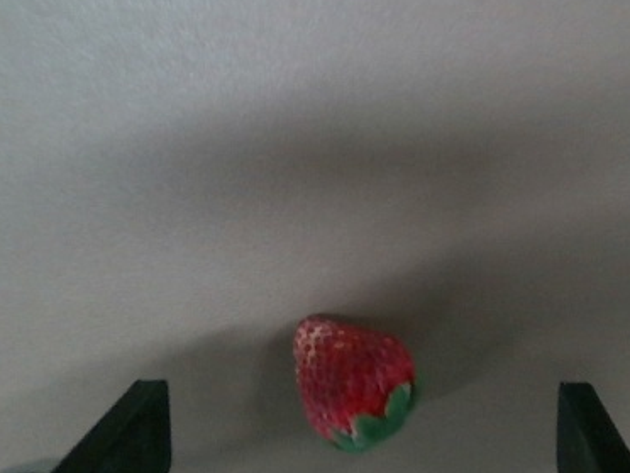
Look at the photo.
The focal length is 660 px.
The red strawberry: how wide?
~31 mm
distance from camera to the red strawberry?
~164 mm
